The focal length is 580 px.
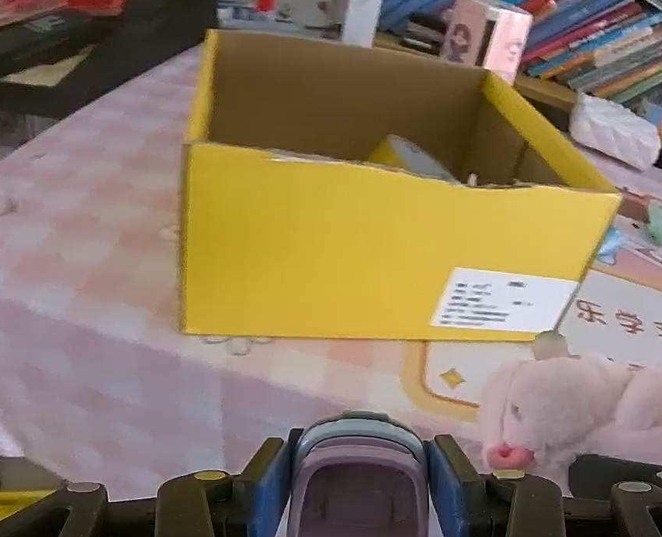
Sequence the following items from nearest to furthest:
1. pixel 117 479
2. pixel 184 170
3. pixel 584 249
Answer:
pixel 184 170, pixel 584 249, pixel 117 479

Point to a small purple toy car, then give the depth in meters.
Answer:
(358, 500), 0.122 meters

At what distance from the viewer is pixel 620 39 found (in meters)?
0.742

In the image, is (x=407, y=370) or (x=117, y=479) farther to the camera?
(x=117, y=479)

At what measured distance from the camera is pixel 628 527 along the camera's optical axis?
0.073 m

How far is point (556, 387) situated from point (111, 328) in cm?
24.0

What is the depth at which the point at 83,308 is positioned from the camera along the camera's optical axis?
1.058 feet

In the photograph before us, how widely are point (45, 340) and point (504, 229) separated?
280mm

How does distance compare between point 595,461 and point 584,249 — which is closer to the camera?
point 595,461

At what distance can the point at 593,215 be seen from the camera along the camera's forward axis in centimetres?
30.5

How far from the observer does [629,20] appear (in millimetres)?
726

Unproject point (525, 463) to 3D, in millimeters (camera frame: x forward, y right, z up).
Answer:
(192, 70, -70)

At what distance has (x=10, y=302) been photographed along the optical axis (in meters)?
0.321

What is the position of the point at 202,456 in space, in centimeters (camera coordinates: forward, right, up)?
(35.3, -8.4, -11.9)

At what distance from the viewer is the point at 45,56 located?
596mm

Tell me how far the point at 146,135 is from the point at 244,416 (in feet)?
1.002

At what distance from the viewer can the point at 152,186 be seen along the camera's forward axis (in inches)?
17.37

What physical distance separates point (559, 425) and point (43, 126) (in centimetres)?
64.4
